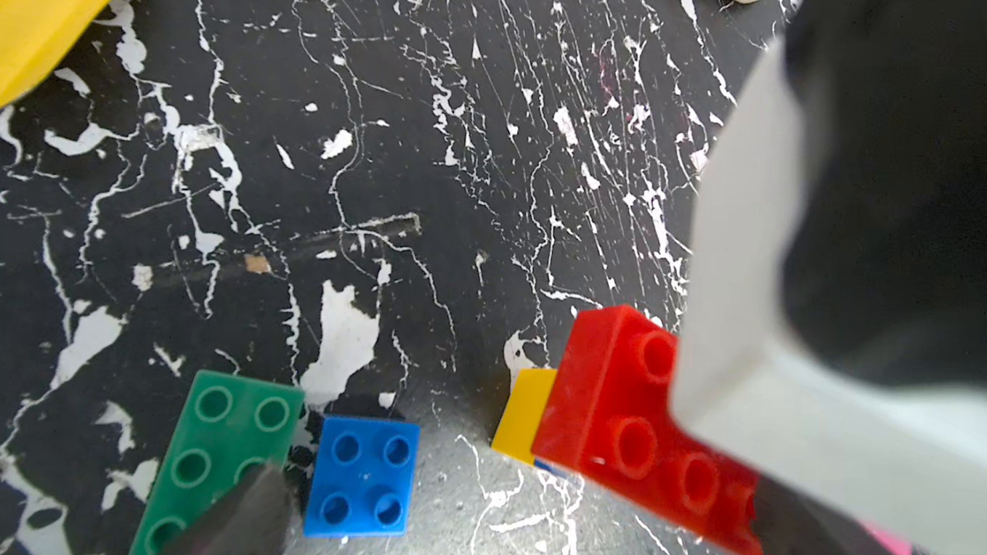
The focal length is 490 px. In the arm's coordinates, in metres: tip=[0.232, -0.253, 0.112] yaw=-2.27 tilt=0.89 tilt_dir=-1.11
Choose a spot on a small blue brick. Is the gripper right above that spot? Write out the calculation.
Small blue brick: at (362, 479)
Spot straight below the gripper: (420, 448)
Offset right in the image: about -0.017 m
Offset up in the image: about -0.008 m
Image right, in the arm's axes = (cos(yaw), sin(yaw)) = (cos(-2.27), sin(-2.27)) = (-0.644, -0.765)
Image up, in the arm's axes = (-sin(yaw), cos(yaw)) = (0.765, -0.644)
Move = offset right * image right + offset up * image up = -0.017 * (-0.644, -0.765) + (-0.008) * (0.765, -0.644) = (0.005, 0.018) m
Goal = tip + move = (0.232, -0.253) + (0.005, 0.018) = (0.237, -0.235) m
Distance to move = sqrt(0.005^2 + 0.018^2) = 0.019 m
Lined up (within 0.02 m)? 0.019 < 0.02, so yes
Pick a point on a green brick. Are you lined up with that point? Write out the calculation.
Green brick: at (237, 424)
Spot straight below the gripper: (420, 448)
Offset right in the image: about -0.054 m
Offset up in the image: about 0.008 m
Image right, in the arm's axes = (cos(yaw), sin(yaw)) = (cos(-2.27), sin(-2.27)) = (-0.644, -0.765)
Image up, in the arm's axes = (-sin(yaw), cos(yaw)) = (0.765, -0.644)
Move = offset right * image right + offset up * image up = -0.054 * (-0.644, -0.765) + 0.008 * (0.765, -0.644) = (0.041, 0.036) m
Goal = tip + move = (0.232, -0.253) + (0.041, 0.036) = (0.273, -0.217) m
Distance to move = sqrt(0.041^2 + 0.036^2) = 0.055 m
Lined up (within 0.02 m)? 0.055 >= 0.02, so no
